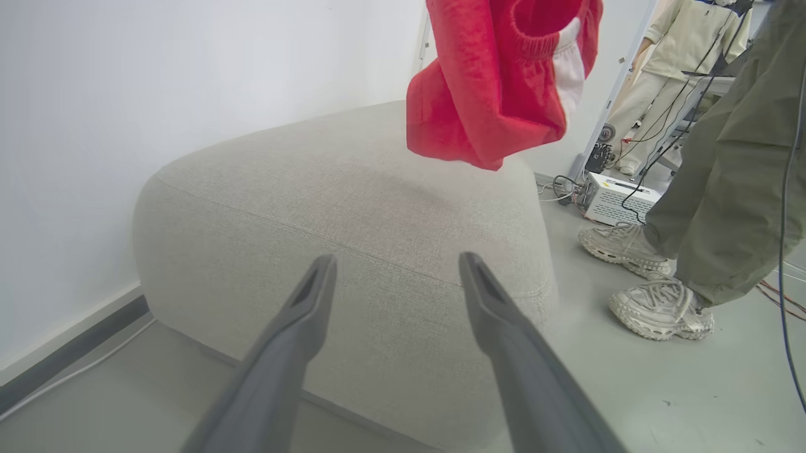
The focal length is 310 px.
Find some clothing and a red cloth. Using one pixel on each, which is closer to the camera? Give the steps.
Clothing: at (712, 221), depth ≈ 65.4 cm
Red cloth: at (493, 95), depth ≈ 25.0 cm
Depths: 25.0 < 65.4
Closer to the camera: red cloth
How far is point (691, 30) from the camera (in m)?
1.755
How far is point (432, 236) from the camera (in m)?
0.334
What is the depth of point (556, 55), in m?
0.225
